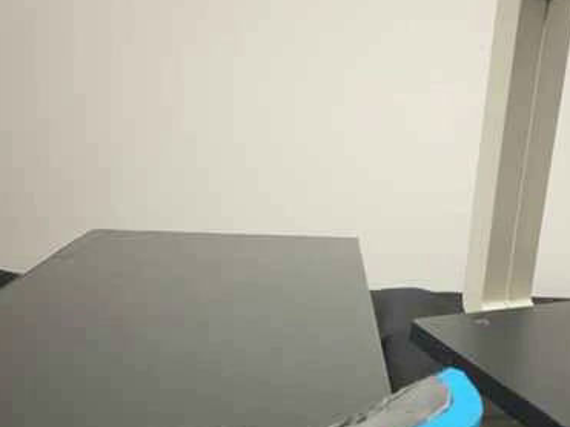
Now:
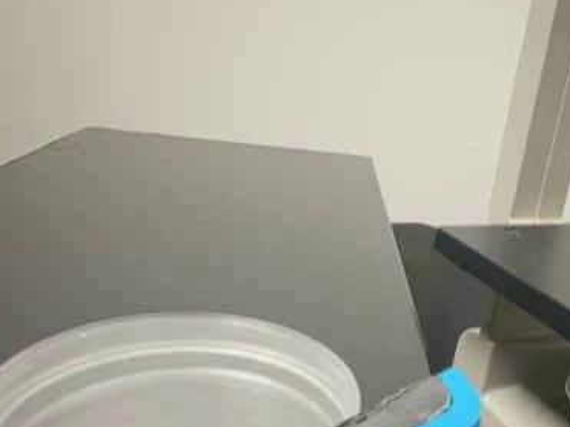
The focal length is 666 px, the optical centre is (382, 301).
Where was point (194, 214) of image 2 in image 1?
[193, 315]
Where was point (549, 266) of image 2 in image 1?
[514, 353]
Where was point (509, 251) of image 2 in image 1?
[478, 340]
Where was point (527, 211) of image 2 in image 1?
[498, 294]
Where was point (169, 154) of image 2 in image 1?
[171, 252]
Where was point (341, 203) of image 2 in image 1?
[330, 292]
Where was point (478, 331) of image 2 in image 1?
hidden
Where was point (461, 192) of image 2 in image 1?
[453, 256]
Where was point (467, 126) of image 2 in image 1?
[454, 194]
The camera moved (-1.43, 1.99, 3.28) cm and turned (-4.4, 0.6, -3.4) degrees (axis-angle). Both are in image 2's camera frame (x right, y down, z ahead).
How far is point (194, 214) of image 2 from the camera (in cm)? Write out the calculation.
In image 1: (193, 315)
Lens distortion: small
With the camera's turn undone = (193, 315) rotated by (4.4, -0.6, 3.4) degrees = (186, 252)
Shift in y = 252 - 214 = 38 px
Pixels from centre = 252 - 301 = -49 px
Depth = (focal length × move down - pixels from centre × move ahead) / shift = (666 × 1.99 - (-49) × 3.28) / 38 = (1325.34 - (-160.72)) / 38 = 1486.06 / 38 = 39.1 cm
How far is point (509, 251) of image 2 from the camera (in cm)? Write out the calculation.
In image 1: (478, 340)
Lens distortion: small
With the camera's turn undone = (478, 340) rotated by (4.4, -0.6, 3.4) degrees = (470, 294)
Shift in y = 294 - 251 = 43 px
Pixels from centre = 294 - 301 = -7 px
Depth = (focal length × move down - pixels from centre × move ahead) / shift = (666 × 1.99 - (-7) × 3.28) / 43 = (1325.34 - (-22.96)) / 43 = 1348.3 / 43 = 31.4 cm
